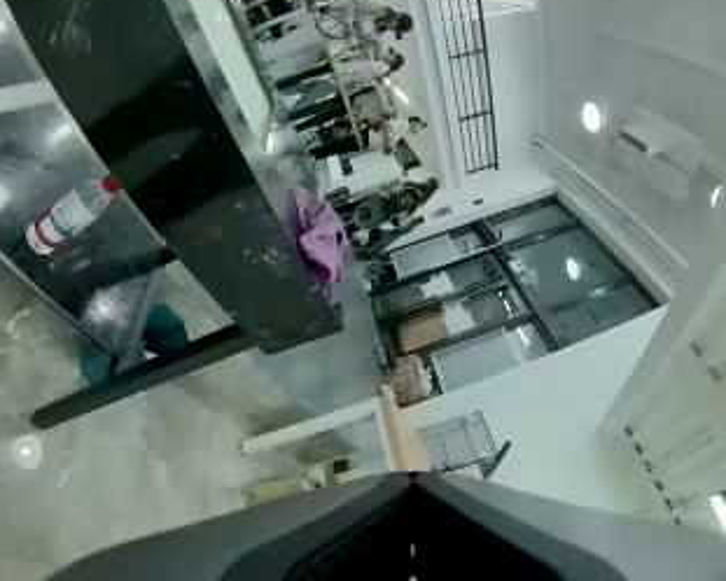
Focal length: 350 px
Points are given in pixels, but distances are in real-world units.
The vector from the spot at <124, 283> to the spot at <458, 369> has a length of 15 ft.
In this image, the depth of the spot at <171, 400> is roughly 4 ft.
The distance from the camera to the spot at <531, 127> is 21 ft.
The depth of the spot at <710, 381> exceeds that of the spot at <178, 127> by 5 ft.
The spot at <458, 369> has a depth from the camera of 16 ft.
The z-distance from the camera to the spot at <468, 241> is 21 ft.
